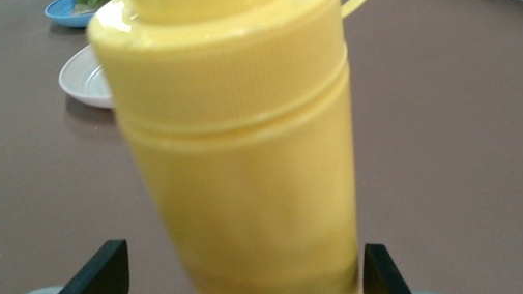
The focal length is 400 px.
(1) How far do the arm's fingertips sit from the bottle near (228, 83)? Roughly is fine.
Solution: 4 in in a straight line.
